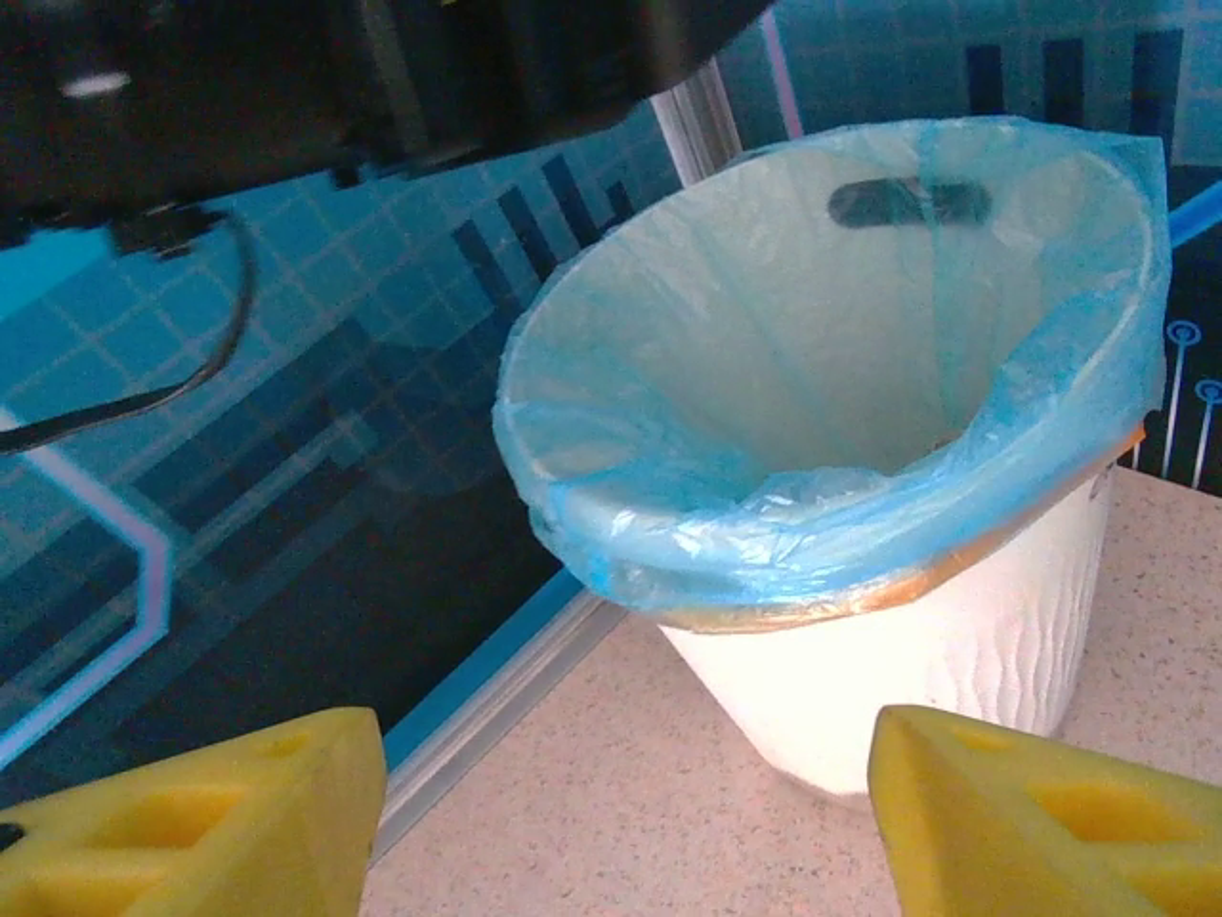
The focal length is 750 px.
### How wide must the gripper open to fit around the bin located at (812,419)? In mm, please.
223 millimeters

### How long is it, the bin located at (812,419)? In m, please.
I make the bin located at (812,419) about 0.352 meters.

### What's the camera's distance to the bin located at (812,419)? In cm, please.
It's roughly 46.2 centimeters from the lens.

